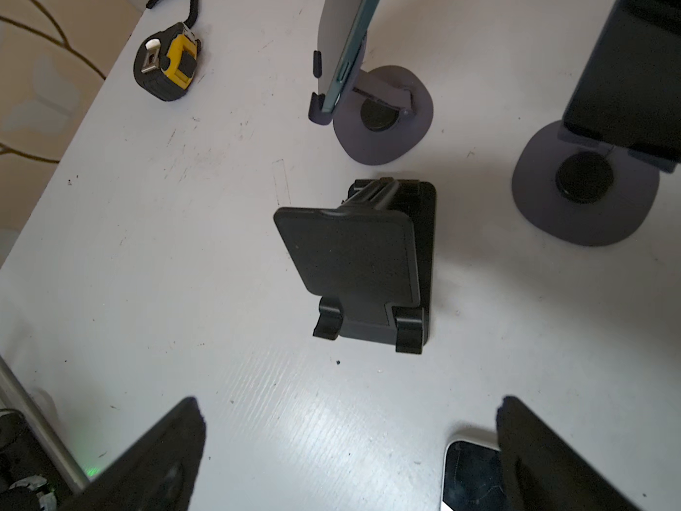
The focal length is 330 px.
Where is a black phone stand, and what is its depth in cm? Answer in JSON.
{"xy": [360, 249], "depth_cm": 15.8}
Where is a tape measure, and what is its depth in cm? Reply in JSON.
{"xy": [168, 51], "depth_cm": 33.7}
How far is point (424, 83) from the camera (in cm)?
27.6
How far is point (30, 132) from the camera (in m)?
0.426
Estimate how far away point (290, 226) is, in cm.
16.0
